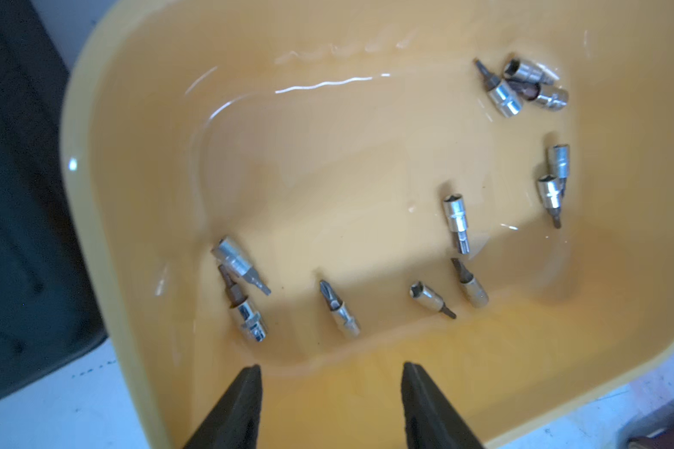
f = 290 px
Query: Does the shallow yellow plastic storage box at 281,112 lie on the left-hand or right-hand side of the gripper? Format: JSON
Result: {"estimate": "left"}
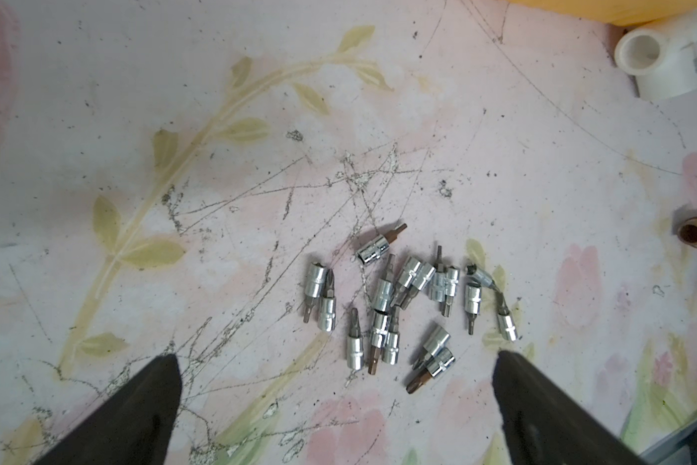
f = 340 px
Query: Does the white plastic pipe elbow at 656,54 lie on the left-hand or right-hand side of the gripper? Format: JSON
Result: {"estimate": "right"}
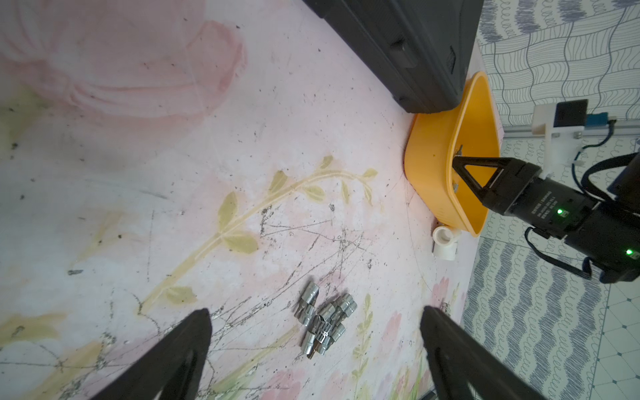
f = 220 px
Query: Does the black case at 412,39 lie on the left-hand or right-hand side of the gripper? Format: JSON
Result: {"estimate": "right"}
